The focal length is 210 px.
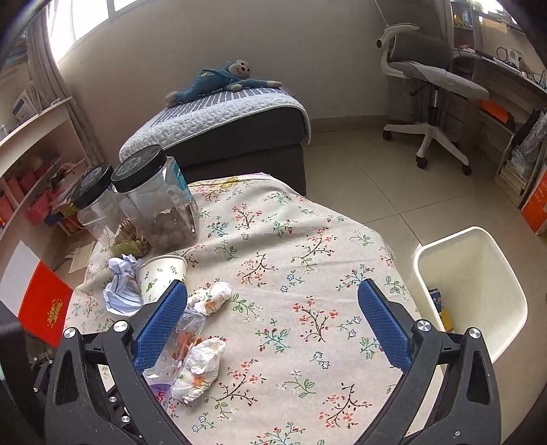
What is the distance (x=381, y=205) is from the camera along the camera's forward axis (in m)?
0.69

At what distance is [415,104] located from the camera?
95.3 centimetres

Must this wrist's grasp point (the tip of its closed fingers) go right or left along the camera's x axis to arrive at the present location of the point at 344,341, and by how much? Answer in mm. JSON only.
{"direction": "right", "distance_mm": 78}

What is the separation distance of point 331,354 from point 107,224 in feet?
1.20

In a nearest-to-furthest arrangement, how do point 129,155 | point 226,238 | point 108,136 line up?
point 226,238 → point 129,155 → point 108,136

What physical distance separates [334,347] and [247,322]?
0.11 m

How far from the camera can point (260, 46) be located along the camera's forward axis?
785mm

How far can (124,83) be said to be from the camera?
0.73 metres

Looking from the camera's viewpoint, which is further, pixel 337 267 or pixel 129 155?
pixel 129 155

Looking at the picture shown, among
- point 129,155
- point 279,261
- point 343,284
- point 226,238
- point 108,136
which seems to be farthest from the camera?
point 108,136

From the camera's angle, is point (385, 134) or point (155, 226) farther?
point (385, 134)

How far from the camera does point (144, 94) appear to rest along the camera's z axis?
2.689 ft

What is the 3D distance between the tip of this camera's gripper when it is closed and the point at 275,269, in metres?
0.15

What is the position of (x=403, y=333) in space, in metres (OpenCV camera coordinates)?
(0.049, 0.042, 0.061)

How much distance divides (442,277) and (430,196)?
50.9cm

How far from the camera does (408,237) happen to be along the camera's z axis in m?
0.58

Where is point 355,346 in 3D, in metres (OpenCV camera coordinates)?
(0.090, 0.135, 0.193)

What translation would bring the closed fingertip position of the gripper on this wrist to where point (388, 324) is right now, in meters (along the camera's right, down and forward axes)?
(0.047, 0.006, -0.057)

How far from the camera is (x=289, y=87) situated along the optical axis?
0.97 meters

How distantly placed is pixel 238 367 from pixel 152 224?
238 mm

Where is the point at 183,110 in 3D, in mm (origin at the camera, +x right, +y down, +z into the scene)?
(-297, -375, 578)

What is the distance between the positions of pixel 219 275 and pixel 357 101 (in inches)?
49.95

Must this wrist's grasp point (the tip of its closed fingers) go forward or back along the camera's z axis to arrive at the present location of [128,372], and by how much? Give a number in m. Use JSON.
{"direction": "back", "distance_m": 0.089}

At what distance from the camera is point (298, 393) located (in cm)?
16.8

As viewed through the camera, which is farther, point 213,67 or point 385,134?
point 385,134

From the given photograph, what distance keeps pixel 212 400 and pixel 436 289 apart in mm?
469

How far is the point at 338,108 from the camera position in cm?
108.7
